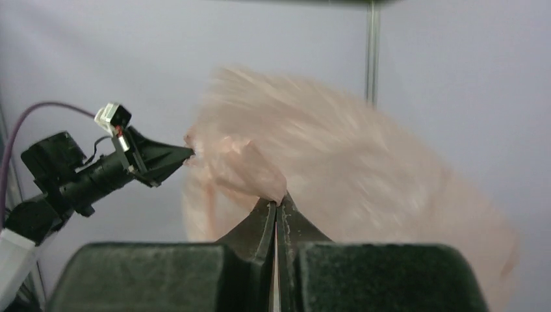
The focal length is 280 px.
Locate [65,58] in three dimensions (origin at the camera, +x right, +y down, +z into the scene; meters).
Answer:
(-0.526, -0.251, 0.688)

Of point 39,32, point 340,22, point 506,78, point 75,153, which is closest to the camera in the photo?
point 75,153

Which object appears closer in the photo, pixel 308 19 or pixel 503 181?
pixel 503 181

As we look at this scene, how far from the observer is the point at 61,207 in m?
0.428

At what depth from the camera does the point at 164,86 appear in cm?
75.3

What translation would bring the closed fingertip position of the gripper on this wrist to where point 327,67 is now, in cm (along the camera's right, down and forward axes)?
(15.1, -29.8, 71.0)

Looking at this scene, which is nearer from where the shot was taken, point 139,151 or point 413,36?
point 139,151

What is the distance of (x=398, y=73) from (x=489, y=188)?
15.52 inches

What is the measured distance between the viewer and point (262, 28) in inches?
31.26

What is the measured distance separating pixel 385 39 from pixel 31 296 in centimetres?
120.2

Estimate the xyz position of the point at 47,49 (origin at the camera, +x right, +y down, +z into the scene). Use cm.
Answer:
(-56.2, -26.7, 67.7)

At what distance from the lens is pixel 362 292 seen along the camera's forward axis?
0.031 m

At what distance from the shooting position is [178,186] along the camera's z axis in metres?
0.794

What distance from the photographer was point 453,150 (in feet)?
2.326

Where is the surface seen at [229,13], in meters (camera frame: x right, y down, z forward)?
(-0.135, -0.400, 0.765)

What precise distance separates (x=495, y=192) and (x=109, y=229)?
3.158ft

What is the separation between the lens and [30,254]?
437mm

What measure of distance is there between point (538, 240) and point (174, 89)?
35.78 inches

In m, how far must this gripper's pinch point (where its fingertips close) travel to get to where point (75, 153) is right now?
0.424

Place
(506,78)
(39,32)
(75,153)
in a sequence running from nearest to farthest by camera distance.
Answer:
1. (75,153)
2. (506,78)
3. (39,32)

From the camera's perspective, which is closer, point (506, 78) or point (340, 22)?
point (506, 78)

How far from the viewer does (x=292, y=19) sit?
2.660 ft

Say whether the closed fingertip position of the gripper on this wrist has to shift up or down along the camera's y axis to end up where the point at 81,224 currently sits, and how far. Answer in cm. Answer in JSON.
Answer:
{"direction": "down", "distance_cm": 15.1}

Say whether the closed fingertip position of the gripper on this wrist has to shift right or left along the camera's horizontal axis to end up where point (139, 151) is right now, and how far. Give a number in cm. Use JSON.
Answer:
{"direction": "left", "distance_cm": 21.6}

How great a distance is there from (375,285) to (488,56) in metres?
0.768

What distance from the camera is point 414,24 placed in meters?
0.762

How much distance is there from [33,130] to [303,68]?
732mm
